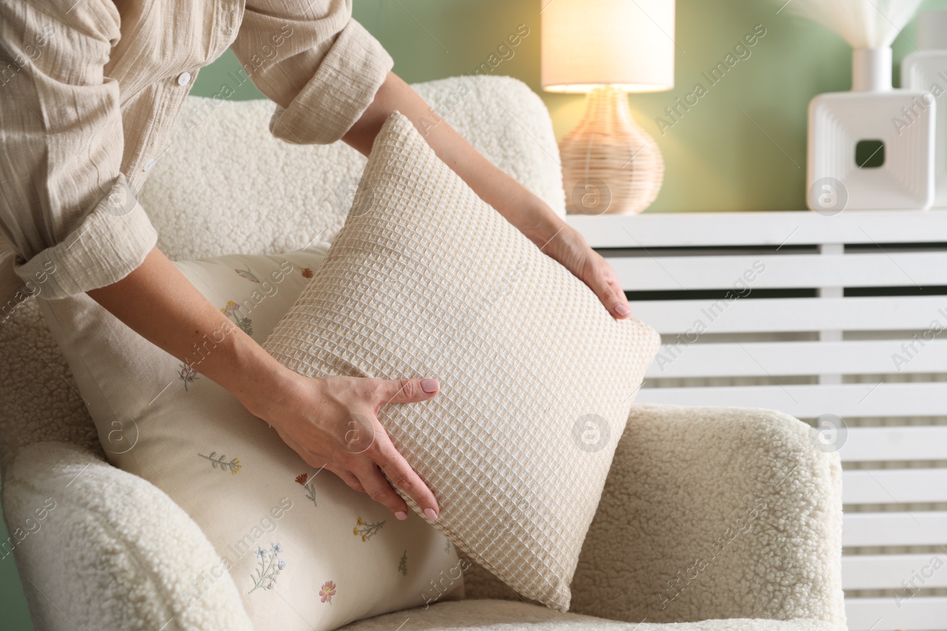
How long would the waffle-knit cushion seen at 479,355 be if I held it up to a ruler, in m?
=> 0.44 m.
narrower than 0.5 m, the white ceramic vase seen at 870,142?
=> Yep
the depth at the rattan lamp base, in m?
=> I'd say 1.65 m.
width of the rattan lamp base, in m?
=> 0.15 m or so.
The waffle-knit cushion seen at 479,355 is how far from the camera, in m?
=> Its depth is about 1.00 m.
